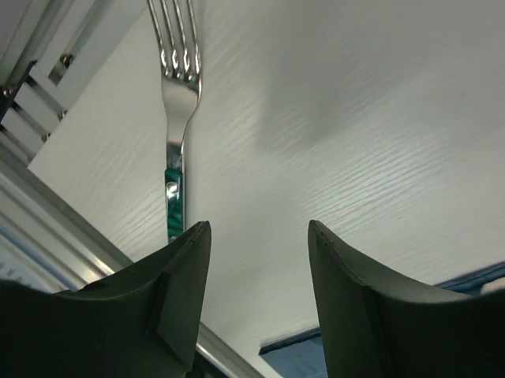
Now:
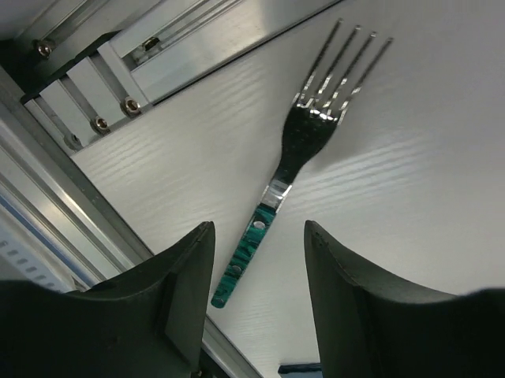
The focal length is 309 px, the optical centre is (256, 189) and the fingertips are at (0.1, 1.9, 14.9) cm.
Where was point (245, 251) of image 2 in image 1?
[174, 219]
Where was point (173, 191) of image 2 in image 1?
[108, 178]
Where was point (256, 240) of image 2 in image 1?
[178, 204]
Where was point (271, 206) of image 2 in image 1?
[175, 167]
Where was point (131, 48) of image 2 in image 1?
[51, 66]
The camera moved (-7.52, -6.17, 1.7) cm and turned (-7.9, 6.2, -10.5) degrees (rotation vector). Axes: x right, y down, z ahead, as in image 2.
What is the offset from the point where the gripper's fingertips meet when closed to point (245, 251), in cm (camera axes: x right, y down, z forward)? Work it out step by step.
Same point in image 1: (174, 219)
Lens distortion: small
With the camera's turn undone = (174, 219) rotated by (7.9, -6.2, 10.5) degrees = (137, 158)
Shift in x = 137 - 245 = -108 px
Pixels from centre = 137 - 256 = -119 px
Depth = (focal length × move right - pixels from centre × move ahead) / shift = (309 × (-7.52) - (-119) × 1.7) / (-108) = (-2323.68 - (-202.3)) / (-108) = -2121.38 / (-108) = 19.6 cm
Right of the camera = (x - centre x) × depth / focal length = (245 - 256) × 19.6 / 309 = -0.7 cm
Down from the camera = (y - centre y) × depth / focal length = (251 - 189) × 19.6 / 309 = 3.9 cm
From the fingertips = (right, down, depth) - fingertips = (-0.7, 3.9, 19.6) - (0.1, 1.9, 14.9) = (-0.8, 2.0, 4.7) cm
Is that point where the fingertips would close? no
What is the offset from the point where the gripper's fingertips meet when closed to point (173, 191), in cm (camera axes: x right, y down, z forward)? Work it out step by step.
Same point in image 1: (108, 178)
Lens distortion: small
With the camera's turn undone = (108, 178) rotated by (7.9, -6.2, 10.5) degrees = (70, 101)
Shift in x = 70 - 173 = -103 px
Pixels from centre = 70 - 256 = -186 px
Depth = (focal length × move right - pixels from centre × move ahead) / shift = (309 × (-7.52) - (-186) × 1.7) / (-103) = (-2323.68 - (-316.2)) / (-103) = -2007.48 / (-103) = 19.5 cm
Right of the camera = (x - centre x) × depth / focal length = (173 - 256) × 19.5 / 309 = -5.2 cm
Down from the camera = (y - centre y) × depth / focal length = (191 - 189) × 19.5 / 309 = 0.1 cm
From the fingertips = (right, down, depth) - fingertips = (-5.2, 0.1, 19.5) - (0.1, 1.9, 14.9) = (-5.3, -1.8, 4.6) cm
Is that point where the fingertips would close? no
